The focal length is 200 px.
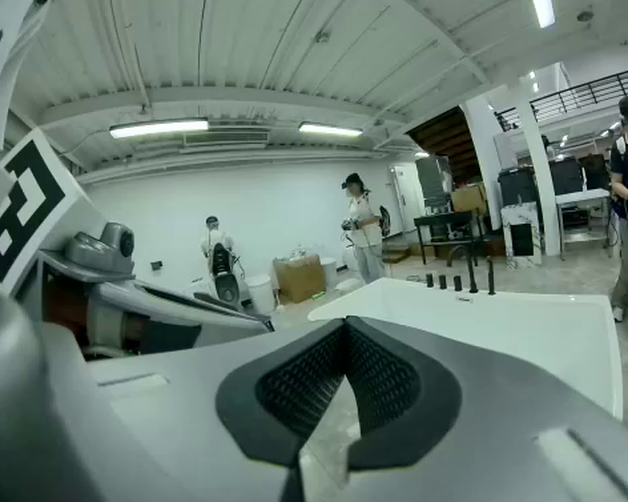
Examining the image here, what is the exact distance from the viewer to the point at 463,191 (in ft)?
8.603

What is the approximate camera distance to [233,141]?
266.7 cm

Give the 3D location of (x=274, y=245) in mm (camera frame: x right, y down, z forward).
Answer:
(-745, -94, 3837)

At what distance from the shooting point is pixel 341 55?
152.1 cm

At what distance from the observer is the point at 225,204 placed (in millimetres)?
3484

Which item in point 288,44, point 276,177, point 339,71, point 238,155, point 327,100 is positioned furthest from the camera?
point 276,177

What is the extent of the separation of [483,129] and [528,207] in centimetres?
217.4

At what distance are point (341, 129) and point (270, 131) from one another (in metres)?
1.252

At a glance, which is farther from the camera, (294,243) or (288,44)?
(294,243)

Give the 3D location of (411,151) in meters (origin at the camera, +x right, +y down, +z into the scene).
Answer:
(2.561, -2.633, 4.476)

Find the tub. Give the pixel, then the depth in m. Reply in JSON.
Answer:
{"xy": [507, 329], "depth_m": 0.705}

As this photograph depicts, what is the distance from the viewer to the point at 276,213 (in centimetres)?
383.9

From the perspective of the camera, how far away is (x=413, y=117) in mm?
2912

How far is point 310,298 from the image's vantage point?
125.99 inches

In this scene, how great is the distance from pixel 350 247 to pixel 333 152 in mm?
2015

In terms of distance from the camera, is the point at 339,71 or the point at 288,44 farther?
the point at 339,71

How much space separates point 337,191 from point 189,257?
321.6 centimetres

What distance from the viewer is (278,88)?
6.581 ft
